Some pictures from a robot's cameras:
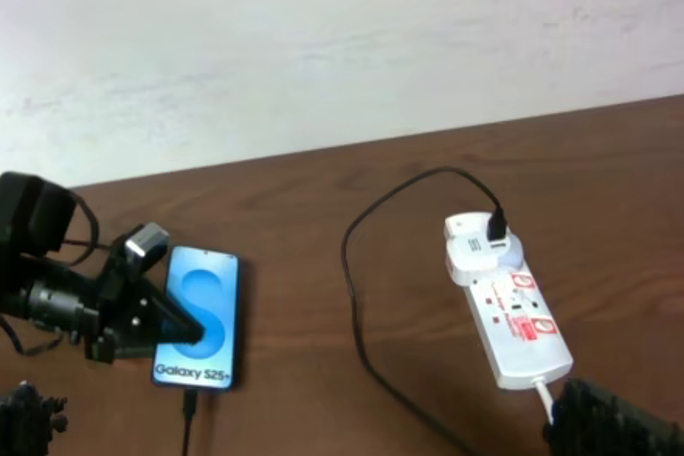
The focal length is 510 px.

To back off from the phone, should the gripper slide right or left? Right.
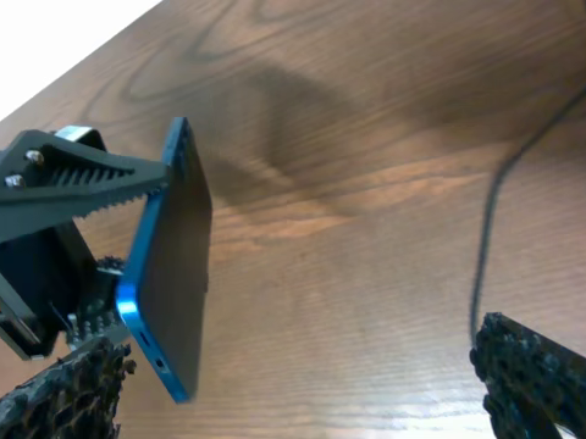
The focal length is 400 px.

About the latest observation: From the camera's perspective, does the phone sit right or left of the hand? Left.
